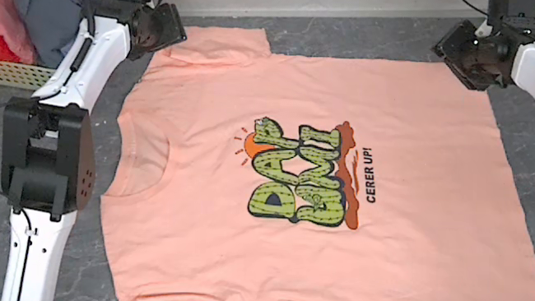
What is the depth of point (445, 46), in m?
0.93
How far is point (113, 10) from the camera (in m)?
0.82
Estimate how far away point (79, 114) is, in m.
0.66
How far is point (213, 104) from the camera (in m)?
1.10
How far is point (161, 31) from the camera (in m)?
0.99
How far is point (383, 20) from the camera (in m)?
1.22
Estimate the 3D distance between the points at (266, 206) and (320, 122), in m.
0.19
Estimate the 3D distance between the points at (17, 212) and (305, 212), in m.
0.46
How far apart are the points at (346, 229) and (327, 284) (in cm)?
9.4
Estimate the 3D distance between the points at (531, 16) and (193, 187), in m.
0.56
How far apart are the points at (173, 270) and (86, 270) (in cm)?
13.0
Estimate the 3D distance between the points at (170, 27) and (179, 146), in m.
0.20
